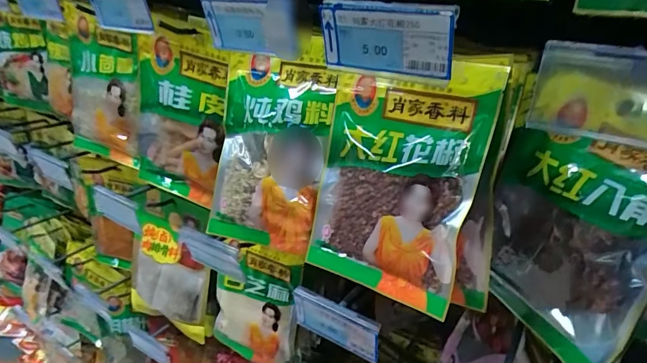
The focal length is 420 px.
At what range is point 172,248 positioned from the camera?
598mm

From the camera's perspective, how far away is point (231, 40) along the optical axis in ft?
1.060

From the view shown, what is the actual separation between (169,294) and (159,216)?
4.48 inches

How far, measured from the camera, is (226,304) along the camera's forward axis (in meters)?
0.539

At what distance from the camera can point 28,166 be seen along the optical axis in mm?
932

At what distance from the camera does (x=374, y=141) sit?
312 mm

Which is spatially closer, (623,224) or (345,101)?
(623,224)

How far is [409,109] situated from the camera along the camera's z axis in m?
0.300

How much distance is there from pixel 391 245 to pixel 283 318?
0.805 feet

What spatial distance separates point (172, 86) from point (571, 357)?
0.449 meters

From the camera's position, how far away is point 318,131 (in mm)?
346

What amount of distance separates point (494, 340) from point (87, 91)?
0.592 metres

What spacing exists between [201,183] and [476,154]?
32.5cm

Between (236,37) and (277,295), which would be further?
(277,295)

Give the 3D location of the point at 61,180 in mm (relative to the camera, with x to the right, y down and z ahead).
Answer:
(-368, -1, 585)

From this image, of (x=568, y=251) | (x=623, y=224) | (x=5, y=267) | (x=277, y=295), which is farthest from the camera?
(x=5, y=267)

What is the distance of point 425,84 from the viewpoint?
289 mm

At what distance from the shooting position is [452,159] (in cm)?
28.3

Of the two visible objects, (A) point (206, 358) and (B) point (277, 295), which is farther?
(A) point (206, 358)

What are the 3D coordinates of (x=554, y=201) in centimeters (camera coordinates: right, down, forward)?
(16.7, 1.4, 30.1)

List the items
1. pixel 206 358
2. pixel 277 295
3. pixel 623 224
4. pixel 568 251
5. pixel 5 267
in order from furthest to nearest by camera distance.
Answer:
pixel 5 267 → pixel 206 358 → pixel 277 295 → pixel 568 251 → pixel 623 224

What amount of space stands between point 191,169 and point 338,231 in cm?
22.9

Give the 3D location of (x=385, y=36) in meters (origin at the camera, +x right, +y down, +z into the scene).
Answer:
(0.037, -0.086, 0.246)
